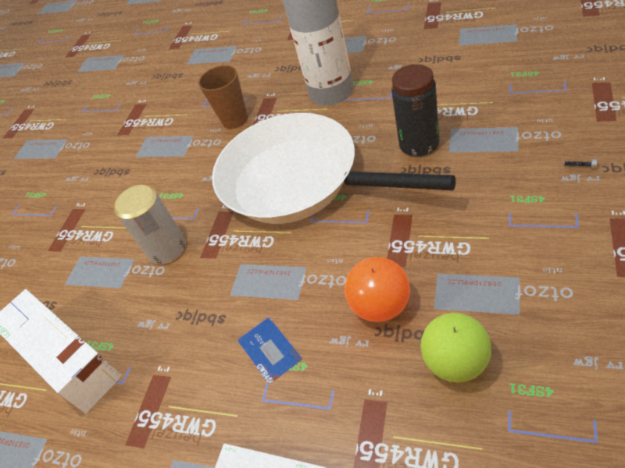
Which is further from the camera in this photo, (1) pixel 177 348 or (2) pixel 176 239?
(2) pixel 176 239

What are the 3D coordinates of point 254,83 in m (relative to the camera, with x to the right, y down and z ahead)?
(-0.120, -0.311, 1.166)

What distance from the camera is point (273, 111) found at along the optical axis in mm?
1093

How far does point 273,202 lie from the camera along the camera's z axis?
3.058 feet

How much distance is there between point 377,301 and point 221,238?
320 mm

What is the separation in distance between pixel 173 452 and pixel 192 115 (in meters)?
0.678

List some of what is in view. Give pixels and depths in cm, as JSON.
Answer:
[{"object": "bolt", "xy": [582, 164], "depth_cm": 83.3}, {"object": "card", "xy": [269, 350], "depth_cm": 76.2}, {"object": "can", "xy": [150, 224], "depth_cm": 83.2}, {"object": "cup", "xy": [225, 96], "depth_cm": 101.8}]

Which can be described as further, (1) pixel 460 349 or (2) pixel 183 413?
(2) pixel 183 413

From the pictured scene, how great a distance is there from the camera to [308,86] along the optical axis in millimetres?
1056

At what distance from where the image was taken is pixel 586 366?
65.7cm

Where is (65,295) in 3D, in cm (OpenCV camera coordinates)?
(-39.6, 9.8, 90.9)

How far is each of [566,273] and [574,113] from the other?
316 mm

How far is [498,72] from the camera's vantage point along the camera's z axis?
1.018 m

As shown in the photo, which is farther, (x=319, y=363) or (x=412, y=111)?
(x=412, y=111)

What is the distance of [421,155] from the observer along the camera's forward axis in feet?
3.021

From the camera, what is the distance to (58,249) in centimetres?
98.0

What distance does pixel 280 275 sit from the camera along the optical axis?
0.838 meters

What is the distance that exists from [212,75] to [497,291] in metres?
0.647
